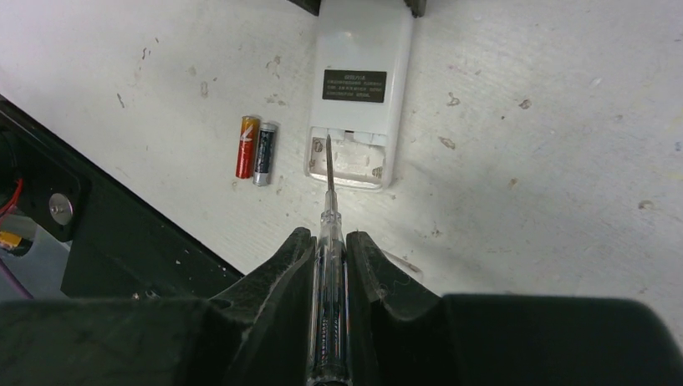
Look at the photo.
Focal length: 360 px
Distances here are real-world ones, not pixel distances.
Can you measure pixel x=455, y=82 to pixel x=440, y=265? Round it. roughly 0.11 m
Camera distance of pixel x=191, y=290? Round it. roughly 0.29 m
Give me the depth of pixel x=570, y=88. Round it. roughly 0.19 m
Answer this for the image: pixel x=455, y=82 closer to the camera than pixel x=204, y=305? no
